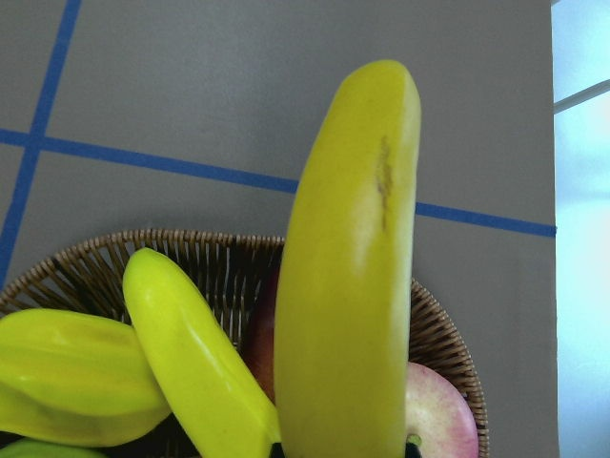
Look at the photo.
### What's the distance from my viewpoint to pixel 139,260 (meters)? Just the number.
0.241

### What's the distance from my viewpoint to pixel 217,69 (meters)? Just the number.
0.339

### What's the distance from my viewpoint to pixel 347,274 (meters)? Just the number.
0.109

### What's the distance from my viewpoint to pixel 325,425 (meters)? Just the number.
0.109

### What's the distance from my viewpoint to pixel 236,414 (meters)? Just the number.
0.205

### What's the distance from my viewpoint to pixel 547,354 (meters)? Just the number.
0.345

